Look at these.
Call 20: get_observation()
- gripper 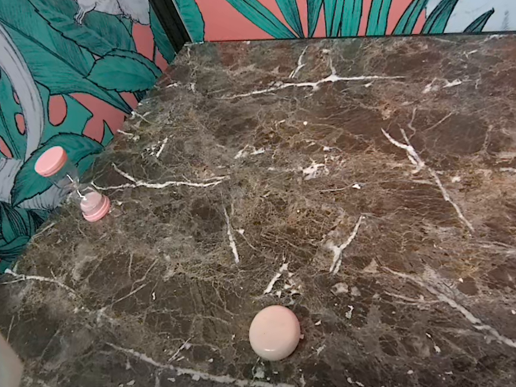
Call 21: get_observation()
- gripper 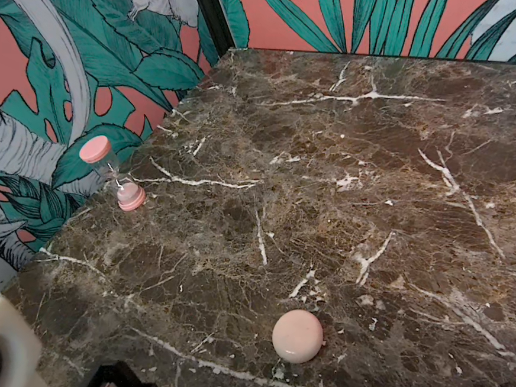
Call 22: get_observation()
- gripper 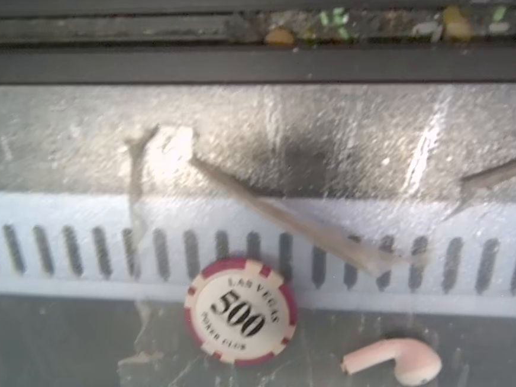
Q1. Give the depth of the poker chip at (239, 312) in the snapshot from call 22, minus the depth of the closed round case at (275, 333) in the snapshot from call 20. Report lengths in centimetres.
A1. -22.7cm

